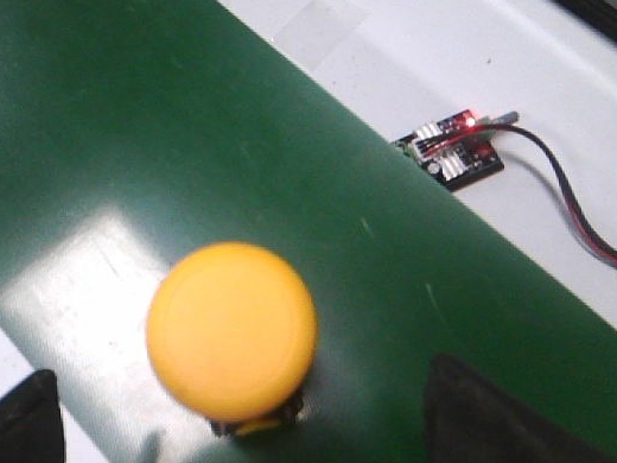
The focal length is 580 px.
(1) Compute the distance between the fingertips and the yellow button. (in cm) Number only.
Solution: 2.6
